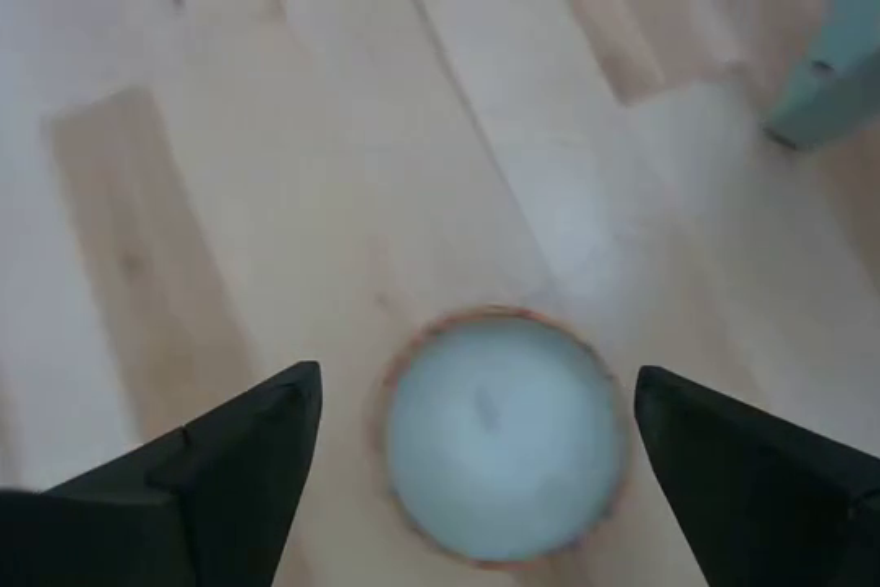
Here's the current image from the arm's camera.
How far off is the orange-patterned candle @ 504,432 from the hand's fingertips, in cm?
2.8 cm
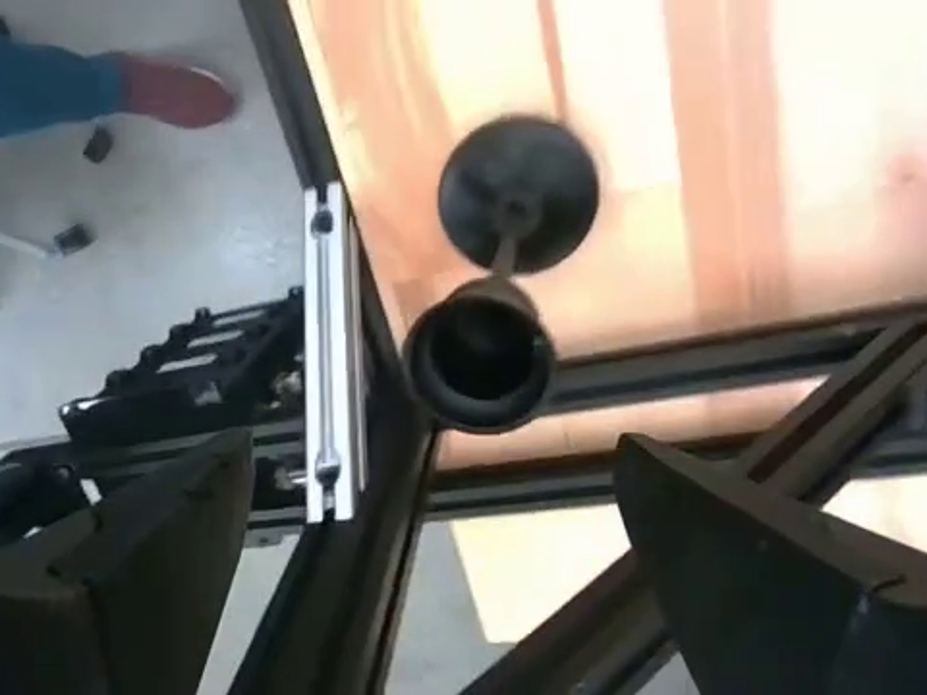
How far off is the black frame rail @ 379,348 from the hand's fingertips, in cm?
20.3 cm
